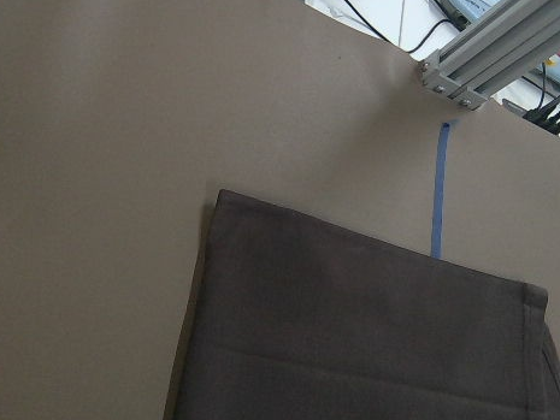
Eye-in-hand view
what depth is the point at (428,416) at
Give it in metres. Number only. 0.425
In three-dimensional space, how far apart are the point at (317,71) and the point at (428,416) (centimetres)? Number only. 29.4
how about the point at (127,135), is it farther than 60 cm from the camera no
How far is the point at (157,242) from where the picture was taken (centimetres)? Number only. 37.6
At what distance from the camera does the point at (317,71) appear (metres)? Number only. 0.490
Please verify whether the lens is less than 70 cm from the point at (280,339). yes
